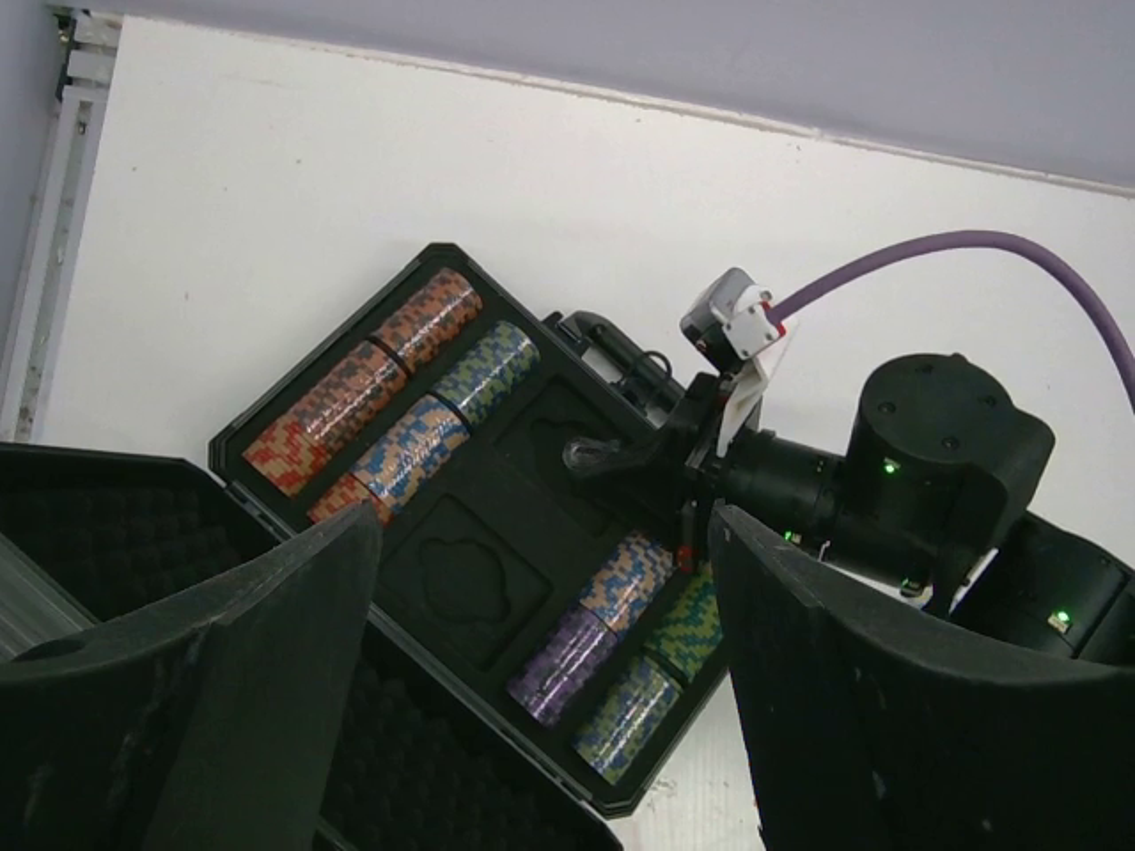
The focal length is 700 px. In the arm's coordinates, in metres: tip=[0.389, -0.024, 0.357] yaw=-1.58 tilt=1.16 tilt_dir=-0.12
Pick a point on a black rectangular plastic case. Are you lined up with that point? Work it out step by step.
Black rectangular plastic case: at (502, 515)
Spot straight below the gripper: (440, 589)
Error right in the picture: about 0.035 m
Error up in the picture: about 0.045 m
Picture right, in the arm's axes = (cos(yaw), sin(yaw)) = (cos(-1.58), sin(-1.58)) = (-0.009, -1.000)
Picture up, in the arm's axes = (-sin(yaw), cos(yaw)) = (1.000, -0.009)
Move = error right * picture right + error up * picture up = 0.035 * (-0.009, -1.000) + 0.045 * (1.000, -0.009) = (0.045, -0.035) m
Goal = tip + move = (0.389, -0.024) + (0.045, -0.035) = (0.434, -0.059) m
Length of the move = sqrt(0.045^2 + (-0.035)^2) = 0.057 m
Lined up (within 0.02 m)? 0.057 >= 0.02, so no
